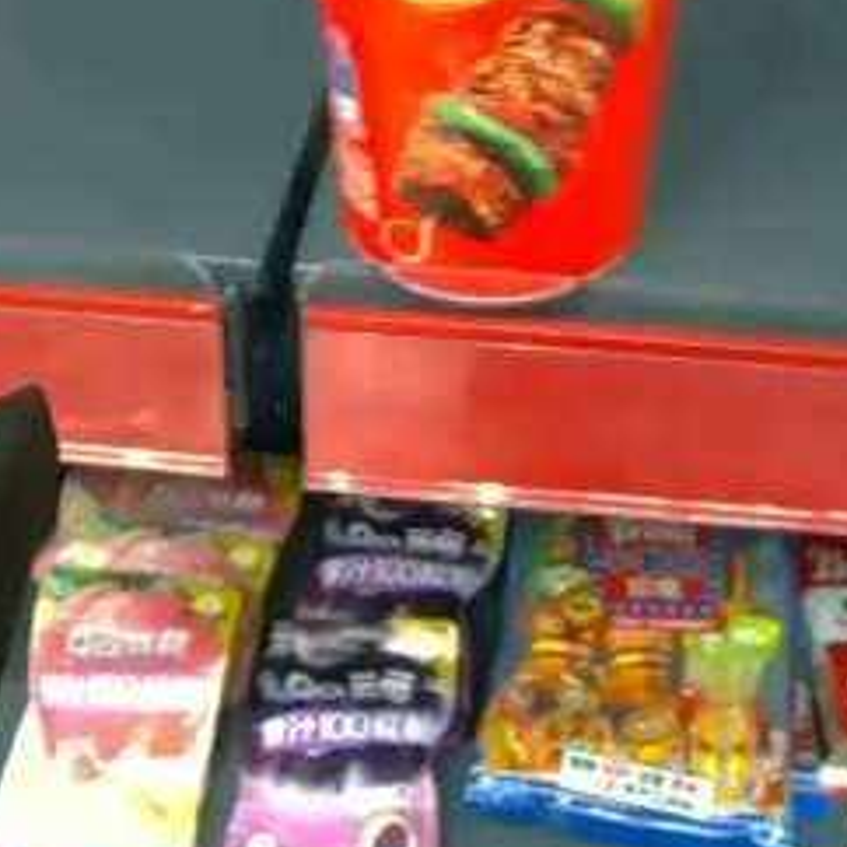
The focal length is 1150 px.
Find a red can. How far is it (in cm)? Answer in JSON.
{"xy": [491, 47], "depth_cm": 18.8}
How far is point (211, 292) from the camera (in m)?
0.243
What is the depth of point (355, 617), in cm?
64.5
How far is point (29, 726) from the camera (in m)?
0.615
